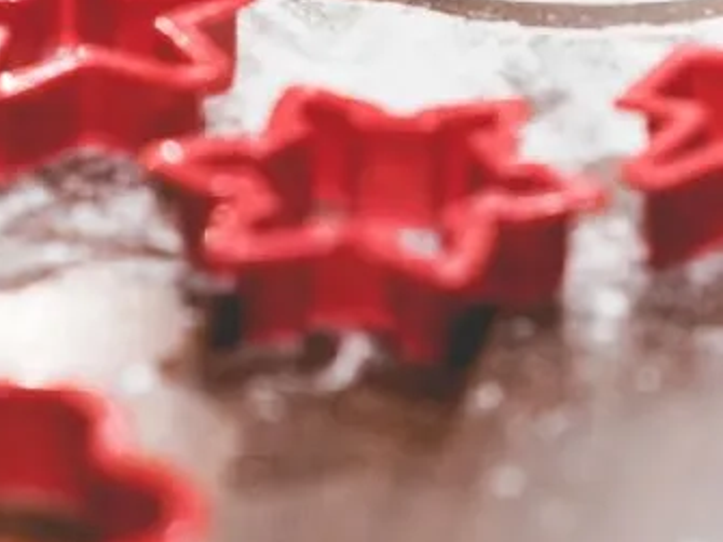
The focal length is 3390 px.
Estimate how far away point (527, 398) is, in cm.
54.5
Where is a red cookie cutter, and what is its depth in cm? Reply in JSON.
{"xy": [374, 221], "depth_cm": 57.6}
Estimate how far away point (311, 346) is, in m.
0.554
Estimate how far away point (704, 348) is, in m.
0.553
